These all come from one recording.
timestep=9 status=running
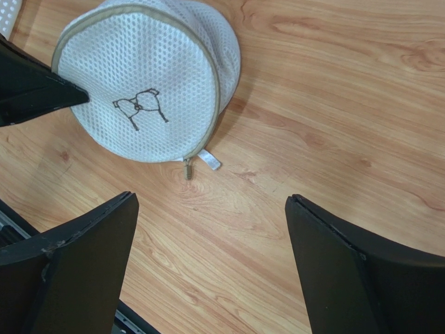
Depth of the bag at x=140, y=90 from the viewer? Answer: 27.9 centimeters
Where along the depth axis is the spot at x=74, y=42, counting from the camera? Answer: 25.7 centimeters
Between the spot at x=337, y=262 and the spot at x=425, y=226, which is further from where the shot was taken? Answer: the spot at x=425, y=226
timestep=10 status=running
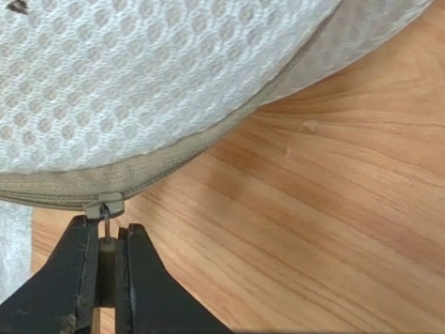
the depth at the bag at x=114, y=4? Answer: 12.5 centimeters
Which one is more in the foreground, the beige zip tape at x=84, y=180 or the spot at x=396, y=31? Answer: the beige zip tape at x=84, y=180
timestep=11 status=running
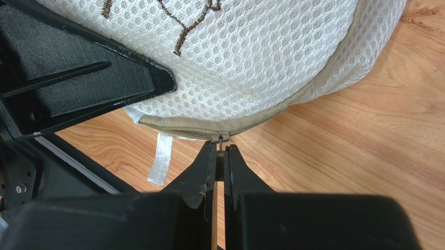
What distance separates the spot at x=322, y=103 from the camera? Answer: 17.2 centimeters
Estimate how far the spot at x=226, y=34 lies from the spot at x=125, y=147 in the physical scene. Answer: 16.7 centimeters
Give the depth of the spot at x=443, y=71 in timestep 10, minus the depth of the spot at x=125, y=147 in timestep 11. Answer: -6.4 centimeters
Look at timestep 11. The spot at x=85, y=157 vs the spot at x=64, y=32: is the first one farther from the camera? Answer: yes
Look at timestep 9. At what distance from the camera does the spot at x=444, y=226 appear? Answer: 24.7 centimeters
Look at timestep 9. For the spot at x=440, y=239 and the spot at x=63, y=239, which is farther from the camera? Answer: the spot at x=440, y=239
